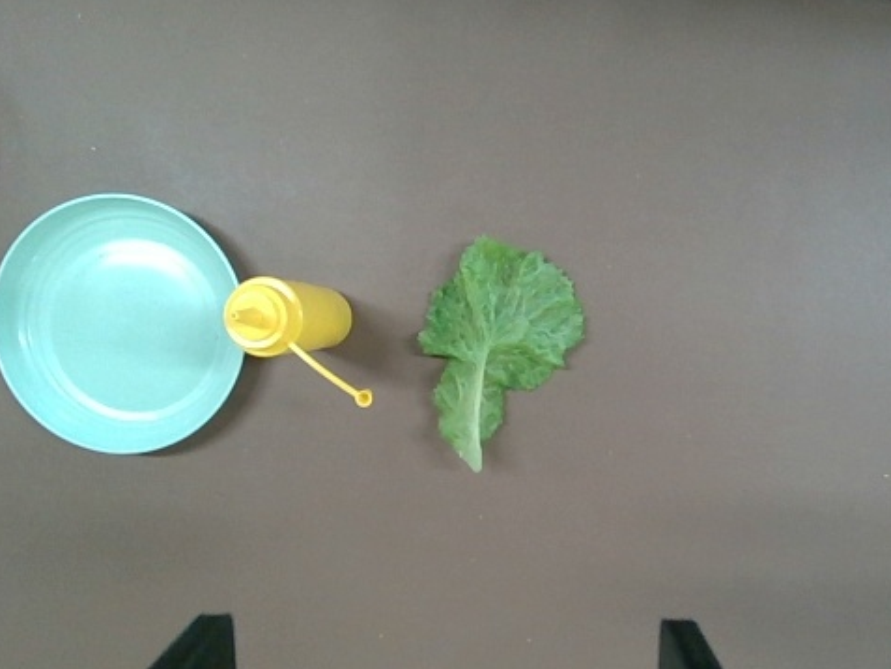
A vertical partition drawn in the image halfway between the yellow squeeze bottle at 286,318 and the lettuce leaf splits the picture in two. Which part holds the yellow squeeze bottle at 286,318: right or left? left
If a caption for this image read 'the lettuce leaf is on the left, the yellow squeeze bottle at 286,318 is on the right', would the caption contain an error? yes
